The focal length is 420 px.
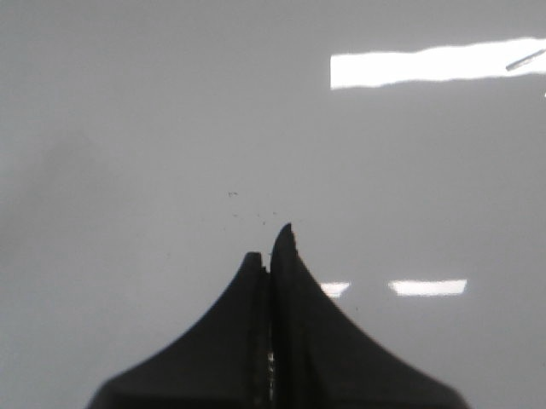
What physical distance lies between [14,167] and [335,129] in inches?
12.84

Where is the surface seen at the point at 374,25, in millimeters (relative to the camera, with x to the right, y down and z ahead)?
(108, -172, 451)

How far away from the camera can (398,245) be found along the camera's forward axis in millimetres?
386

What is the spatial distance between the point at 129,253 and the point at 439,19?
39.8 centimetres

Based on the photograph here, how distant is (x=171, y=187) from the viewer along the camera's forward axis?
41.1cm

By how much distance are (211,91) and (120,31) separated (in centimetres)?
12.9

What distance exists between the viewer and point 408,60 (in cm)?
43.8

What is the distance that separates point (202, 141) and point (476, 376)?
325mm

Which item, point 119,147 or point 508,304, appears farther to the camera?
point 119,147

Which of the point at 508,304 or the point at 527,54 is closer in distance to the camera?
the point at 508,304

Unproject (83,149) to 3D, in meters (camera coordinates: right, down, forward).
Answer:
(-0.194, -0.037, 0.428)

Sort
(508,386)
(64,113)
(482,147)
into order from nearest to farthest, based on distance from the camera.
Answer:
1. (508,386)
2. (482,147)
3. (64,113)

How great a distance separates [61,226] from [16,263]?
52mm

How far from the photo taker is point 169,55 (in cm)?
45.5

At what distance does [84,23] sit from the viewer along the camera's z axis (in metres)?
0.471

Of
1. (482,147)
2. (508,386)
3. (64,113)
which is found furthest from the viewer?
(64,113)

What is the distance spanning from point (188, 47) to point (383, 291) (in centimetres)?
32.2

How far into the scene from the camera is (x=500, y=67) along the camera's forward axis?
16.87 inches

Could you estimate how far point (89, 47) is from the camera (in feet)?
1.515

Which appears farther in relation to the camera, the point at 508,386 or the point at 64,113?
the point at 64,113

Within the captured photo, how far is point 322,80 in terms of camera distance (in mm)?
437

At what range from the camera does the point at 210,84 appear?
443 millimetres

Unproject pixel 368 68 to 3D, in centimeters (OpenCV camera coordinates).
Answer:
(9.8, -12.2, 43.8)
